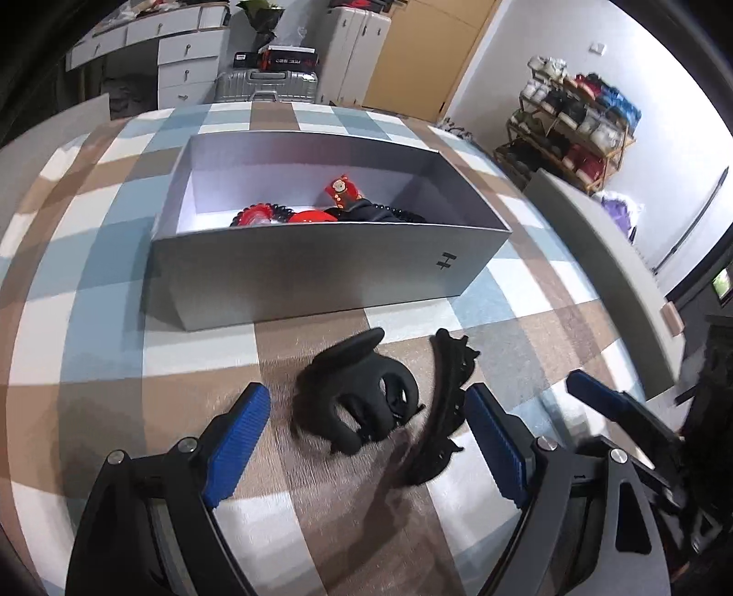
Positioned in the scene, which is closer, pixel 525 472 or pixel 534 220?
pixel 525 472

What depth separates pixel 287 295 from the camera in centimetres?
13.0

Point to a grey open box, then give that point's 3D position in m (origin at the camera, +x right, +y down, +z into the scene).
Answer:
(320, 271), at (-0.021, -0.019, 0.123)

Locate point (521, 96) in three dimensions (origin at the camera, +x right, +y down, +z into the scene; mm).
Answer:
(860, -1210, 1047)

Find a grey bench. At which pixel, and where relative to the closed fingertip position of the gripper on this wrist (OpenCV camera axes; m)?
(600,256), offset (0.350, -0.120, 0.178)

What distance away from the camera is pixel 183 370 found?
114mm

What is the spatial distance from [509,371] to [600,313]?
8.96 inches

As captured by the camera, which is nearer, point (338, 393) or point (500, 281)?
point (338, 393)

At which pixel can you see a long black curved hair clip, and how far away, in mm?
(442, 407), 139 mm

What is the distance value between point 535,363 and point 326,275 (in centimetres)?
16.6

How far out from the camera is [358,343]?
4.02 inches

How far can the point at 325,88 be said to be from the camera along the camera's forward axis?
112.1 centimetres

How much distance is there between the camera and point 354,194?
18.3cm

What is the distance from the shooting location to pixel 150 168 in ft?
0.599

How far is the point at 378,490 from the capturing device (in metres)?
0.112

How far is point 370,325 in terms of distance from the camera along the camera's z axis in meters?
0.161

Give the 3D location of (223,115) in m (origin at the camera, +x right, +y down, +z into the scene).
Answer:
(-0.193, -0.267, 0.274)

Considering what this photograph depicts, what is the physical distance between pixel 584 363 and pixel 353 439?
0.236 meters

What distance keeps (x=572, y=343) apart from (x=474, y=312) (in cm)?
12.3
